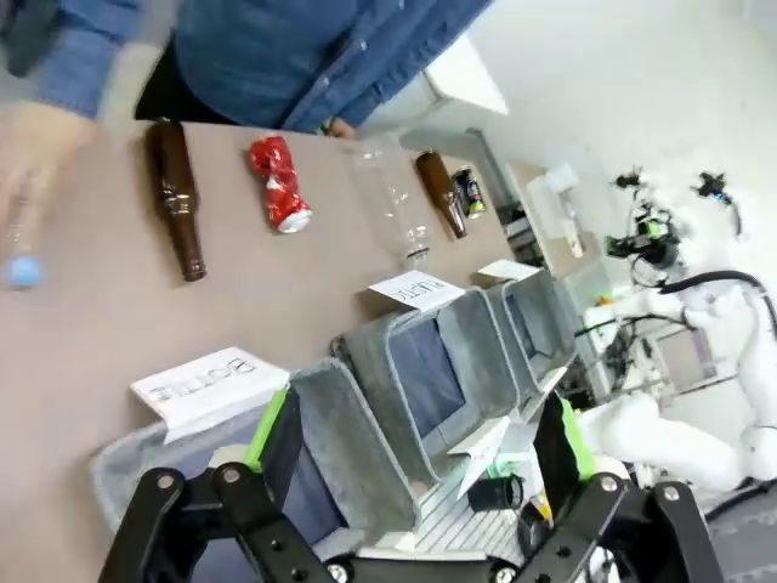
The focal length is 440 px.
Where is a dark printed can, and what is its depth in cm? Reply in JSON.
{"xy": [468, 188], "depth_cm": 98.4}
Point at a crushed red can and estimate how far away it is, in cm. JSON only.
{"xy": [289, 213], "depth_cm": 55.8}
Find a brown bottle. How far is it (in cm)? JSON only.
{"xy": [176, 194], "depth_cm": 43.4}
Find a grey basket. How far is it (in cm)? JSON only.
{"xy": [470, 337], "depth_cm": 76.4}
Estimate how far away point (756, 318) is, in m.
0.68
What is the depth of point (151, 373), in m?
0.40
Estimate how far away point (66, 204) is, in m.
0.37
